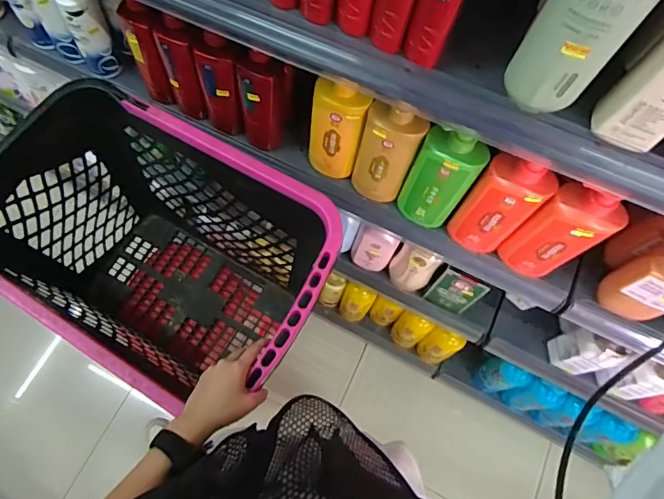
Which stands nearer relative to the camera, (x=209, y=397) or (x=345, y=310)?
(x=209, y=397)

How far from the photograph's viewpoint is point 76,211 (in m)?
0.929

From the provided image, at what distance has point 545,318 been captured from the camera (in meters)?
1.128

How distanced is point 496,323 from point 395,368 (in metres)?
0.422

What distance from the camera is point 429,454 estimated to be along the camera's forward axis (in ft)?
4.530

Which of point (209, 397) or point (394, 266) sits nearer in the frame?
point (209, 397)

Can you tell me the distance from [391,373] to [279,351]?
89.4 centimetres

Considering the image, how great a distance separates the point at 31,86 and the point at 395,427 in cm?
138.8

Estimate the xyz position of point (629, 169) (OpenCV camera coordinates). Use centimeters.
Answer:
(33.7, -9.3, 57.2)

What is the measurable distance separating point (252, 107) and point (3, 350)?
4.677ft

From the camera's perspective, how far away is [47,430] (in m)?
1.662

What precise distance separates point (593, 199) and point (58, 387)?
1.870 m

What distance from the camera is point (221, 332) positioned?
107.5 centimetres

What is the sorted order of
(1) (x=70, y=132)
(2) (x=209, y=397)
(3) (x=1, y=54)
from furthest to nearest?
(3) (x=1, y=54) → (1) (x=70, y=132) → (2) (x=209, y=397)

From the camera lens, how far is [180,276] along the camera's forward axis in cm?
112.1

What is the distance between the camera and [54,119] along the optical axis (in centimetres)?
77.1

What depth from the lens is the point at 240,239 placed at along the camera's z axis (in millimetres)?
992

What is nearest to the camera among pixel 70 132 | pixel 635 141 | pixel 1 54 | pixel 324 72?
pixel 635 141

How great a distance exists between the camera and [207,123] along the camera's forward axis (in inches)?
35.50

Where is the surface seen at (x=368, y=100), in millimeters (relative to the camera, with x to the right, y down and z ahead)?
(51, -216, 671)

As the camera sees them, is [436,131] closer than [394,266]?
Yes

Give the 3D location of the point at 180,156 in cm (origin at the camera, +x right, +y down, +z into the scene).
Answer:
(-28.5, -17.4, 83.8)

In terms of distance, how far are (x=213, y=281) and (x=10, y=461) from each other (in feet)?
3.850
